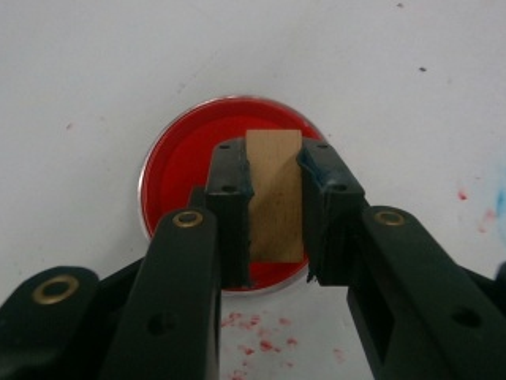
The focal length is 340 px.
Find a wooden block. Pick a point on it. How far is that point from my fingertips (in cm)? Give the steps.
Where the fingertips would meet: at (268, 175), depth ≈ 10.8 cm
Wooden block: at (272, 146), depth ≈ 10.4 cm
Forward = object depth − fingertip depth = 10.4 − 10.8 = -0.4 cm
Right of the fingertips ≈ 0.1 cm
Down from the fingertips ≈ -0.9 cm
Straight-line distance = √(forward² + right² + down²) = √((-0.4)² + 0.1² + (-0.9)²) = 1.0 cm
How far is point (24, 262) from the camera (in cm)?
14.6
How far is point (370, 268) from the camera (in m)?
0.074
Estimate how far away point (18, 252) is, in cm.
14.7
